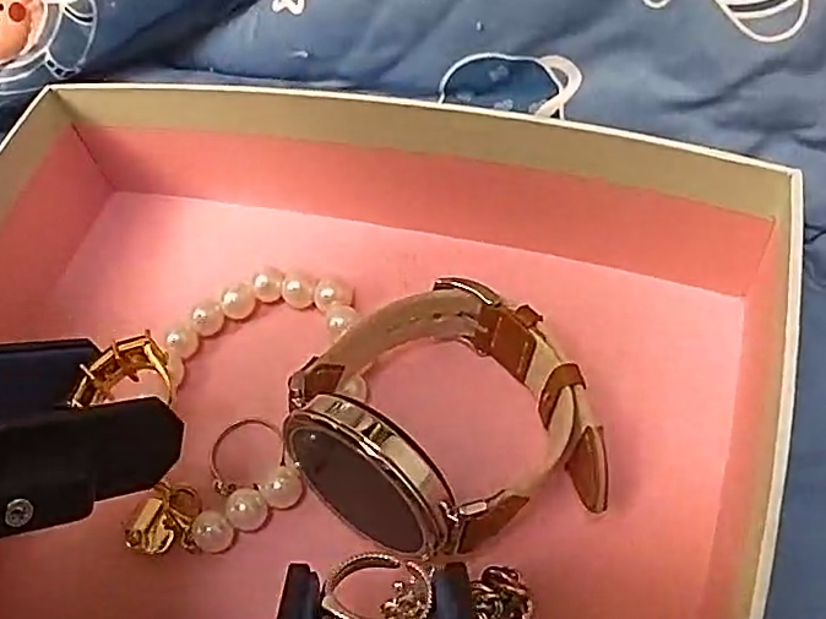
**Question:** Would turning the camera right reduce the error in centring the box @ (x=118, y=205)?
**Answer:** no

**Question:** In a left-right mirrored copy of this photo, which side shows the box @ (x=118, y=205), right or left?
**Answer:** right

